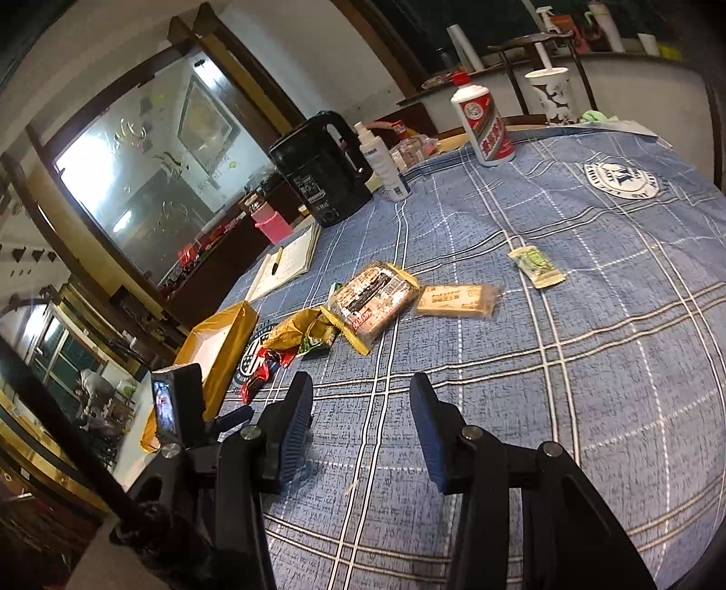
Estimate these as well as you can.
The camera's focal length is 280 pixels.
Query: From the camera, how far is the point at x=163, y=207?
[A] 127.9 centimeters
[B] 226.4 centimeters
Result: [A]
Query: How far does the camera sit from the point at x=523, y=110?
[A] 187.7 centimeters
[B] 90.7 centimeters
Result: [B]
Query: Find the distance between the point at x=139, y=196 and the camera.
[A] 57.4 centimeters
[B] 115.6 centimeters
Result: [B]
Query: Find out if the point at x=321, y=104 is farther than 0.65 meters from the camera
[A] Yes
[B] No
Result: [A]
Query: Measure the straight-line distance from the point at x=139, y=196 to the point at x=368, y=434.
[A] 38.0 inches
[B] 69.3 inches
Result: [B]
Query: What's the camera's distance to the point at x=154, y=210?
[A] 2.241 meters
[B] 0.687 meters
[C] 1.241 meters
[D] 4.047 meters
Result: [C]
